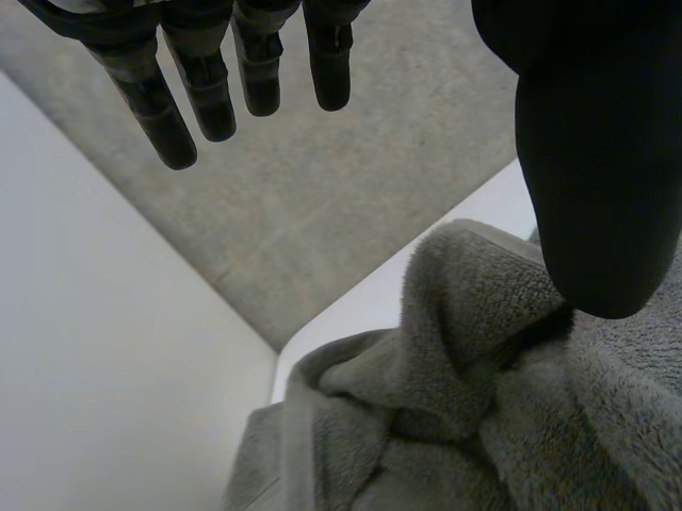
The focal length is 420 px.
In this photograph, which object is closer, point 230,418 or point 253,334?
point 230,418

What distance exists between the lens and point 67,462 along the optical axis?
279mm

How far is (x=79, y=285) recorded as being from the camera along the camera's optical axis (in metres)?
0.390

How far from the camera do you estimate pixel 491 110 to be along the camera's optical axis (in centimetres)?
56.4

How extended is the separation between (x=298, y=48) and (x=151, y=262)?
1.064 ft

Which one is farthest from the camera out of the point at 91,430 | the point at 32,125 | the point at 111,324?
the point at 32,125

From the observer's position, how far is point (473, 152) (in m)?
0.578

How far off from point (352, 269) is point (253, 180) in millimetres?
188

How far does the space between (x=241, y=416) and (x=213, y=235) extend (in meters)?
0.254

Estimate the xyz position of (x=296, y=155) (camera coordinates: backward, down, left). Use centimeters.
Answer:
(-56.3, -13.9, 6.1)

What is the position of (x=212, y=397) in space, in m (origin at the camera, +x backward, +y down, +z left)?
(-0.437, 0.145, 0.136)

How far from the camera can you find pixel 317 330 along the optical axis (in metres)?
0.579

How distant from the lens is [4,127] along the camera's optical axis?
44.6 cm

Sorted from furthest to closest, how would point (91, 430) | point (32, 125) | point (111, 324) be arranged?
point (32, 125) → point (111, 324) → point (91, 430)

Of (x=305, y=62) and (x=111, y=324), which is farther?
(x=305, y=62)

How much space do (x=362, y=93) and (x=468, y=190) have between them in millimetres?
198

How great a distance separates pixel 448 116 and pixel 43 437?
1.784ft

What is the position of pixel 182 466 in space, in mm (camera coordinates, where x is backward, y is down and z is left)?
(-348, 175, 134)

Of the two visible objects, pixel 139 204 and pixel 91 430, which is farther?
pixel 139 204

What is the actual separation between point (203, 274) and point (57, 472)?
349 millimetres

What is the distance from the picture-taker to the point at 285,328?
62.9 centimetres

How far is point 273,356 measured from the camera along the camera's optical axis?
1.984 feet

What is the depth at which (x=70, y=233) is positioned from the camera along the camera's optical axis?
0.424m
